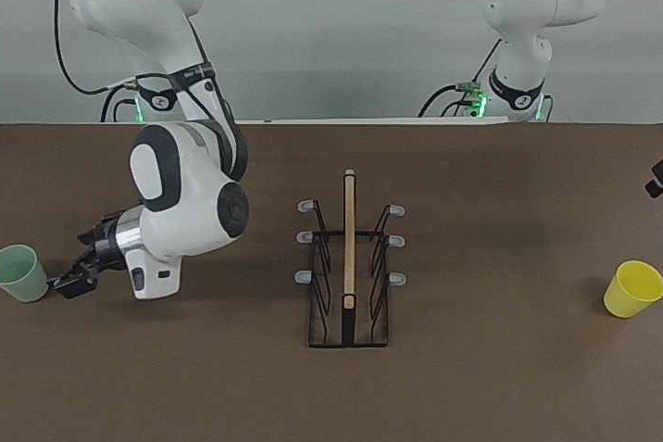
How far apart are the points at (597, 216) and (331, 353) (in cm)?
59.1
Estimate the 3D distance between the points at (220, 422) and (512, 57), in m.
0.939
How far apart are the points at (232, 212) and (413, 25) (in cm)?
127.6
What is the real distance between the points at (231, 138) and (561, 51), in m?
1.443
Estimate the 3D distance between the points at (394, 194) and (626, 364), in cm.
51.0
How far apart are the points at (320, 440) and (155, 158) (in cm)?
47.5
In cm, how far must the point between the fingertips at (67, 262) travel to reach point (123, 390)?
21.8
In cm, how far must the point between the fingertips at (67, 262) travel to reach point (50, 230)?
22.6
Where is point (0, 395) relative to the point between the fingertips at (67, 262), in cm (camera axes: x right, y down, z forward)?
-10.4, 20.6, 0.1
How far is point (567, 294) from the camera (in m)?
1.004
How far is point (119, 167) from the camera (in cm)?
116.2
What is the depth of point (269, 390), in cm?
89.9
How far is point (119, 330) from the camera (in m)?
0.951
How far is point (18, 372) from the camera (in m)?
0.905
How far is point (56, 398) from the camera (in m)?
0.883
